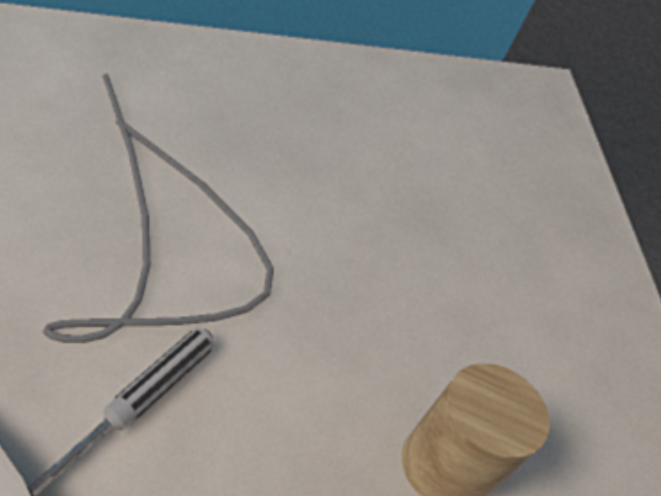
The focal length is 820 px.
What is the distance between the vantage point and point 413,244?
438 mm

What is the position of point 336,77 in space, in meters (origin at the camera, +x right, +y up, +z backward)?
(0.002, 0.103, -0.510)

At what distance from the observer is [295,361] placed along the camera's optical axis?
0.373 metres

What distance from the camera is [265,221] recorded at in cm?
42.2

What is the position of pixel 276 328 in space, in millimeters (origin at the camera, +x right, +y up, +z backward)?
(-25, -37, -382)

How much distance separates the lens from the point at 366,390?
1.227ft

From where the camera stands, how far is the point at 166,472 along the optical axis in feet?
1.059

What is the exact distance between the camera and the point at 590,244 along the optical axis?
1.547ft

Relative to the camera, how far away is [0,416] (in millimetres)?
317

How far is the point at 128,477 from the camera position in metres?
0.317
